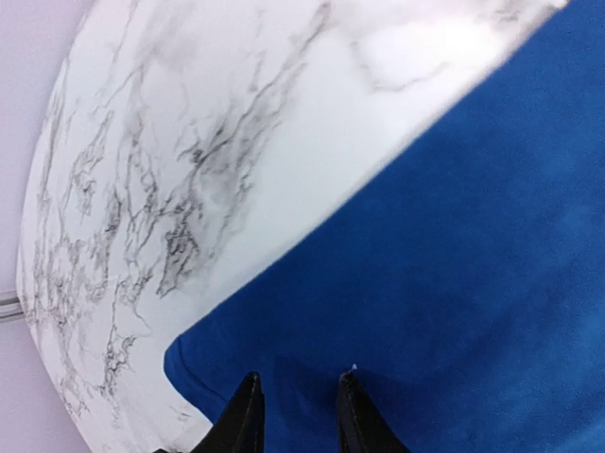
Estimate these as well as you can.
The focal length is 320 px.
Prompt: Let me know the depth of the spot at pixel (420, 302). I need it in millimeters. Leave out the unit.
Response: 78

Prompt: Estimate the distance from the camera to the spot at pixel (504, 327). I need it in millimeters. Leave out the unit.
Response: 67

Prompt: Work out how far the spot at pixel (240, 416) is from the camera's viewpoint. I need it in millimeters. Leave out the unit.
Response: 68

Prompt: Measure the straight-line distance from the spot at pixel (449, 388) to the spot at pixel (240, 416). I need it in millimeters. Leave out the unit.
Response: 55

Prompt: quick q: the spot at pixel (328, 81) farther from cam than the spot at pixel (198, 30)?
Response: No.

